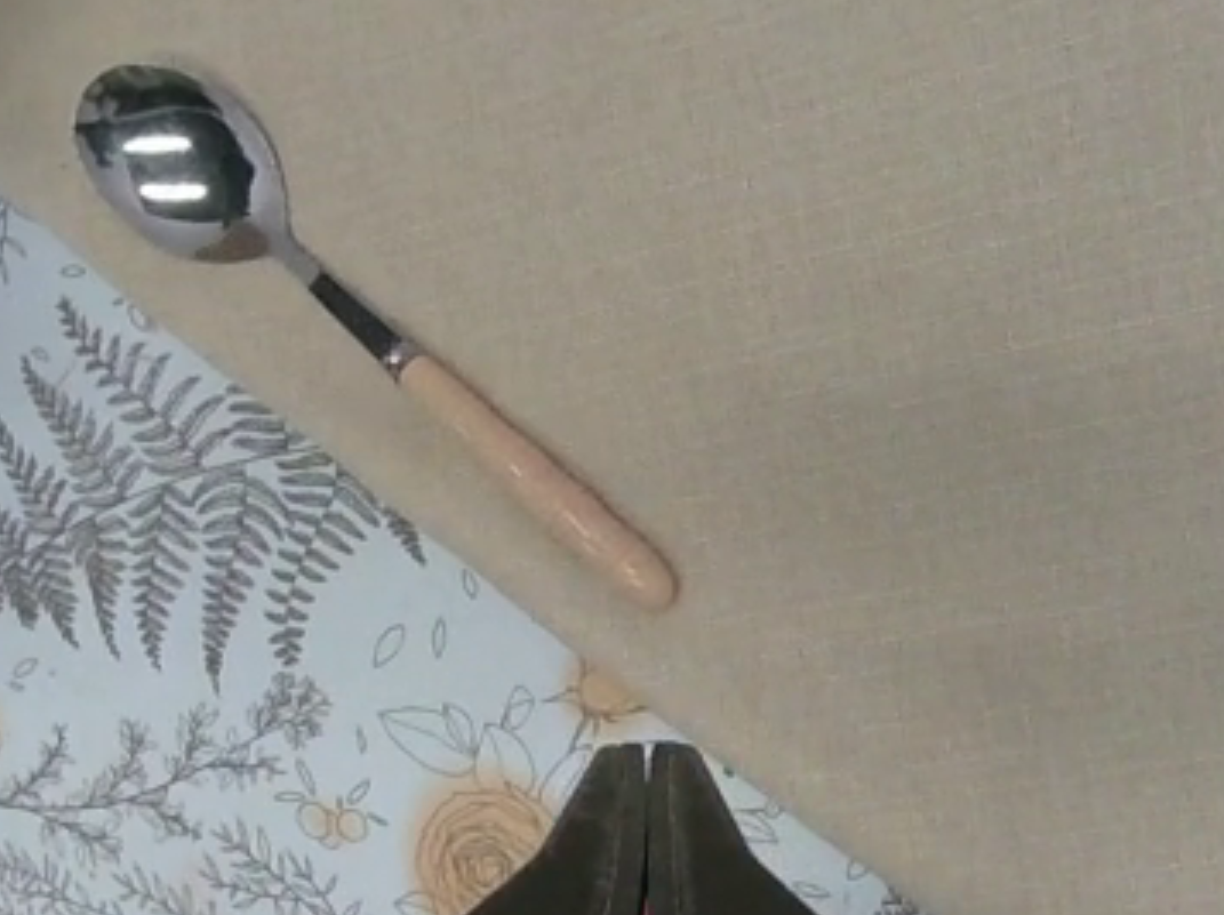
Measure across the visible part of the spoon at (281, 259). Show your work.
Actual size ≈ 14.8 cm
Edges: (98, 76), (590, 568)
Size in pixels = √((590 - 98)² + (568 - 76)²) = 696 px
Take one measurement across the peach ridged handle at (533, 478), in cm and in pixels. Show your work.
Actual size ≈ 7.6 cm
Edges: (410, 365), (670, 603)
Size in pixels = √((670 - 410)² + (603 - 365)²) = 352 px
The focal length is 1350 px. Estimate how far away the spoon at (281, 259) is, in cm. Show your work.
Distance = focal length × actual size / size in pixels = 1350 × 14.8 / 696 = 28.7 cm
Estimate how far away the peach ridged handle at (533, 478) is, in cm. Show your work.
Distance = focal length × actual size / size in pixels = 1350 × 7.6 / 352 = 29.1 cm
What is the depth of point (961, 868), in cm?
27.0
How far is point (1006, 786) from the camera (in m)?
0.27
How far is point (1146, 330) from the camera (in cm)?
24.5
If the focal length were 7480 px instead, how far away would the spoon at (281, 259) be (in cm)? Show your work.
Distance = focal length × actual size / size in pixels = 7480 × 14.8 / 696 = 159.1 cm
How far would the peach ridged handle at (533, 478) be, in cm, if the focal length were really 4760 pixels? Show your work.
Distance = focal length × actual size / size in pixels = 4760 × 7.6 / 352 = 102.8 cm
